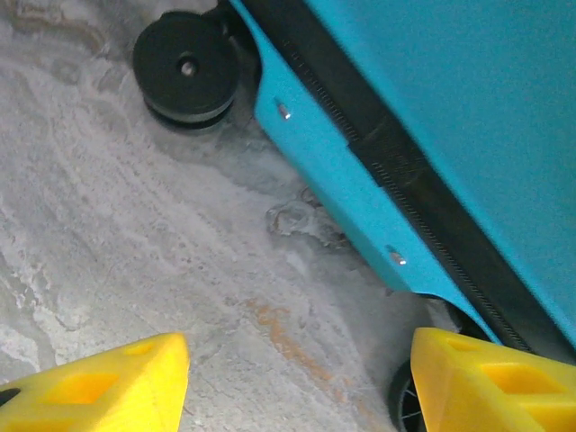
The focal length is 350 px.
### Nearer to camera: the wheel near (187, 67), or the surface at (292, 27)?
The surface at (292, 27)

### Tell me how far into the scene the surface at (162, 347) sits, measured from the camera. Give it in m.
Approximately 0.079 m

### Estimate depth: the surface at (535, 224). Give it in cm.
Approximately 11.0 cm

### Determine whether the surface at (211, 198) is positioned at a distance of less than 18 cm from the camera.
No

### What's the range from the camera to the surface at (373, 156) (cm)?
Approximately 13.8 cm

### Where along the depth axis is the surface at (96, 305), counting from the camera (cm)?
Approximately 19.9 cm

